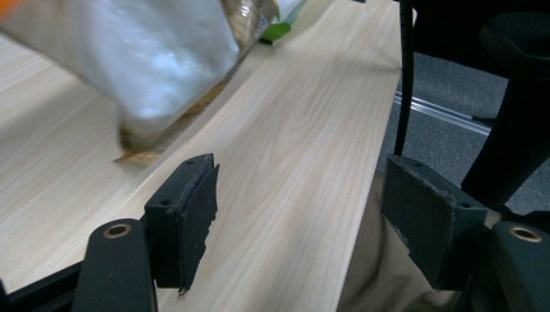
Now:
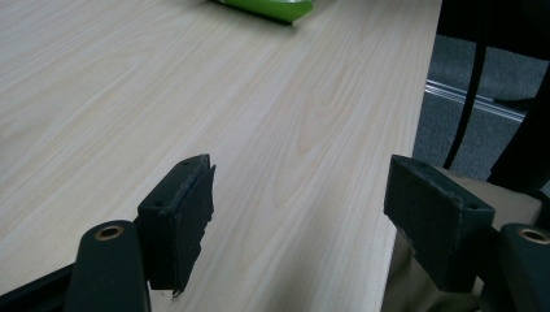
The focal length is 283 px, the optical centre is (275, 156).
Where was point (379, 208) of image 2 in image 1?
[342, 215]
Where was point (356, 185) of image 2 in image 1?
[321, 194]
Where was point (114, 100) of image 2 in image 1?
[99, 111]
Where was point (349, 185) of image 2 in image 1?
[315, 194]
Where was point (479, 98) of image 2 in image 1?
[458, 115]
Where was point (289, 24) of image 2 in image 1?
[270, 43]
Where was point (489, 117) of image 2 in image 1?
[468, 134]
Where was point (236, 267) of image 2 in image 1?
[205, 268]
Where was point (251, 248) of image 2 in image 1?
[220, 252]
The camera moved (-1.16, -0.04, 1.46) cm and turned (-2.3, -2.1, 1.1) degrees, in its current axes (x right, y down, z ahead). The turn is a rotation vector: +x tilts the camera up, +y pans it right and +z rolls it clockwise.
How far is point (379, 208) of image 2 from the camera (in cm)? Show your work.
Same point in image 1: (342, 215)
Lens distortion: small
Without the rotation = (342, 215) rotated by (2.3, 2.1, -1.1) degrees = (354, 202)
Shift in x = 354 - 379 = -25 px
Pixels from centre = 354 - 275 = 79 px
Depth = (focal length × move right - pixels from centre × move ahead) / shift = (283 × (-1.16) - 79 × 1.46) / (-25) = (-328.28 - 115.34) / (-25) = -443.62 / (-25) = 17.7 cm
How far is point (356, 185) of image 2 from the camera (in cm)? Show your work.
Same point in image 1: (321, 194)
Lens distortion: small
Without the rotation = (321, 194) rotated by (2.3, 2.1, -1.1) degrees = (332, 182)
Shift in x = 332 - 356 = -24 px
Pixels from centre = 332 - 275 = 57 px
Depth = (focal length × move right - pixels from centre × move ahead) / shift = (283 × (-1.16) - 57 × 1.46) / (-24) = (-328.28 - 83.22) / (-24) = -411.5 / (-24) = 17.1 cm
